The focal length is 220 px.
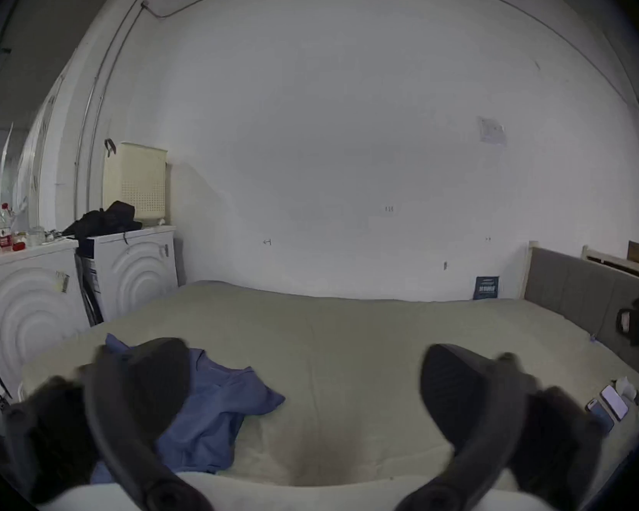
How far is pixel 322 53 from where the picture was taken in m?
0.912

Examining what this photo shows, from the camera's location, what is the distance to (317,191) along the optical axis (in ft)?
3.548

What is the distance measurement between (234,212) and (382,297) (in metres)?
0.956

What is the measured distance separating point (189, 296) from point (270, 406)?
0.790 metres

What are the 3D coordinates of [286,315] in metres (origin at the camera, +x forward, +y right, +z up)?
(0.874, -0.135, -0.248)

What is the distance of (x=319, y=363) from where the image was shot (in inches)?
22.26

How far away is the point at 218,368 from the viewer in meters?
0.470

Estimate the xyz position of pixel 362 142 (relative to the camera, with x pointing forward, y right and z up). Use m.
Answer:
(1.001, 0.227, 0.568)

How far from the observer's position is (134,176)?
2.875ft

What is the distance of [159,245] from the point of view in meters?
1.021

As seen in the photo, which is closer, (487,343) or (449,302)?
(487,343)

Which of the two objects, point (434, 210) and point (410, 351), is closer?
point (410, 351)

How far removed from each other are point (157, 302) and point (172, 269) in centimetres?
39.0

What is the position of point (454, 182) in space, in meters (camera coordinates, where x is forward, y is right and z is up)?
(0.972, 0.716, 0.369)

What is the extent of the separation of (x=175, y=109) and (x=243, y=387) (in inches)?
68.98

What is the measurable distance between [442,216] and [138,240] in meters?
1.577

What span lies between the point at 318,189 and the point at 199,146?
838 millimetres

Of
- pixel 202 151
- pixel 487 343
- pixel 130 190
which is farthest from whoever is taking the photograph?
pixel 202 151

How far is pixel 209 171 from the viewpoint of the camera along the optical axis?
115.7 cm

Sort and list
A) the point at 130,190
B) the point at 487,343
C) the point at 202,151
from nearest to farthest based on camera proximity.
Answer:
1. the point at 487,343
2. the point at 130,190
3. the point at 202,151

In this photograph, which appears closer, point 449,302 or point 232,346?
point 232,346

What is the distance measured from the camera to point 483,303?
0.963 meters

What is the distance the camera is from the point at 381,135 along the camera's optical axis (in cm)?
98.0
